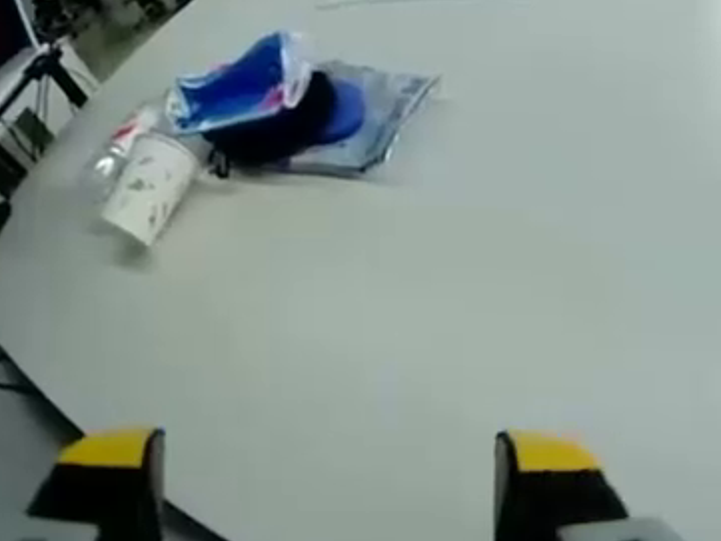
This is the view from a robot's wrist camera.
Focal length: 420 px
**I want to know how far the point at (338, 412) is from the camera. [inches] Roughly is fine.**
8

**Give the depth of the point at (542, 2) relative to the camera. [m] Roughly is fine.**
0.37

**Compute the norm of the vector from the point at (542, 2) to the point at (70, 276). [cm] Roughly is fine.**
59

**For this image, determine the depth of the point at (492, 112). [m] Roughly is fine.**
0.30

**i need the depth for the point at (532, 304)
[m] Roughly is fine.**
0.21

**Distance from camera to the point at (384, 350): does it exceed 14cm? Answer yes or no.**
yes

